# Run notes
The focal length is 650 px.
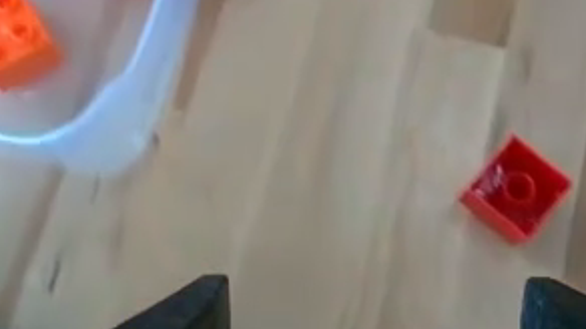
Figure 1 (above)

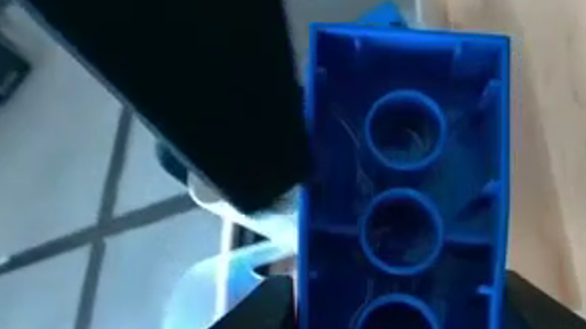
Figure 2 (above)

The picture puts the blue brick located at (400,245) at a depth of 0.10 meters.
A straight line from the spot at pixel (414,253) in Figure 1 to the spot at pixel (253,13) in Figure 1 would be 0.13 meters long.
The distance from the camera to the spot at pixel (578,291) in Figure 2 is 0.30 meters.
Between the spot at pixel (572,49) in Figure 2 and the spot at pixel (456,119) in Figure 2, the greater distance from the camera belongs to the spot at pixel (572,49) in Figure 2.
